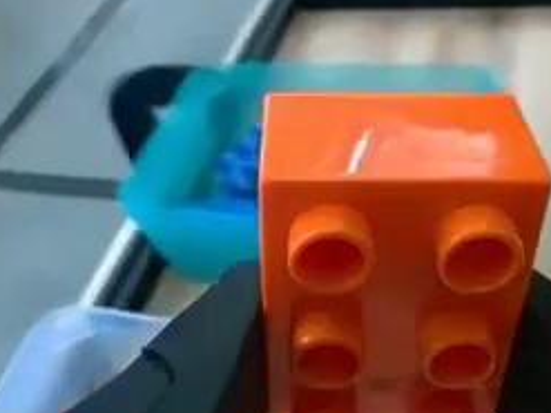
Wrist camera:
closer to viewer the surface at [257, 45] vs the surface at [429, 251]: the surface at [429, 251]
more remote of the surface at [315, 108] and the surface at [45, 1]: the surface at [45, 1]
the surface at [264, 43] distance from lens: 54.8 cm
